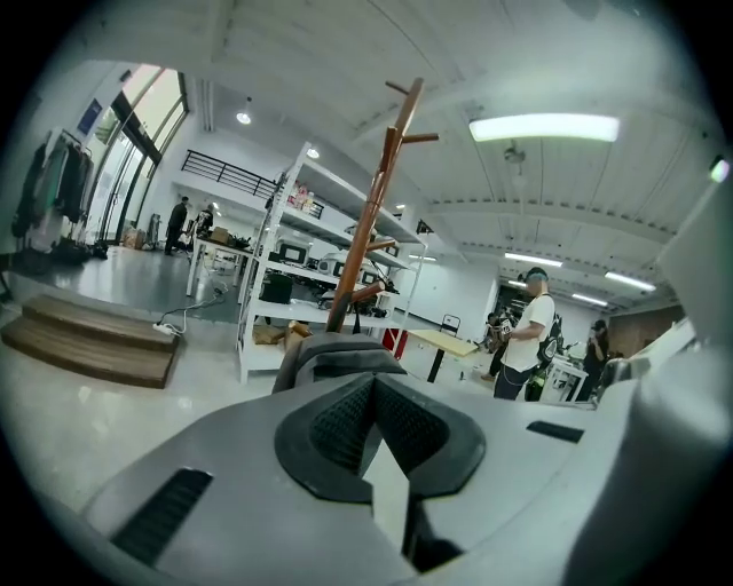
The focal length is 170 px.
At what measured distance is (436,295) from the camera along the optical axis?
223.31 inches

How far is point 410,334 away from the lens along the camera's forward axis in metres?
1.727

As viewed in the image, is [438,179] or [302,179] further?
[438,179]

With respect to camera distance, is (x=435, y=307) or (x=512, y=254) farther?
(x=435, y=307)

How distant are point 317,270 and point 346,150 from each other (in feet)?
5.532

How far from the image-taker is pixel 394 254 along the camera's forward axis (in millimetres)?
2120

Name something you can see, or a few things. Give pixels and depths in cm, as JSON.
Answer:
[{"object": "backpack", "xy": [333, 356], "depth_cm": 23.9}]

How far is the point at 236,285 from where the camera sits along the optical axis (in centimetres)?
284.7

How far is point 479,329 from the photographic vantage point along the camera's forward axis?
15.360 feet

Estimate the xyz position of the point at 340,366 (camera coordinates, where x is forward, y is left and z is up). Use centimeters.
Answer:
(24.7, 4.3, -11.5)

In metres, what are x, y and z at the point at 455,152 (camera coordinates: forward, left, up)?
(1.655, -1.055, 1.701)

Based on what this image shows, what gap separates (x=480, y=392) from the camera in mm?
2061

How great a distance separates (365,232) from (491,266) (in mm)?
5873

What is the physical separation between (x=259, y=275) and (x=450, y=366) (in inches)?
127.76

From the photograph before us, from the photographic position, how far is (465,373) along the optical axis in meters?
2.652

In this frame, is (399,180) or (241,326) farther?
(399,180)

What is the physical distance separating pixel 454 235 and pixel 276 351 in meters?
4.539

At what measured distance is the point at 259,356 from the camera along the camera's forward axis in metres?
1.299
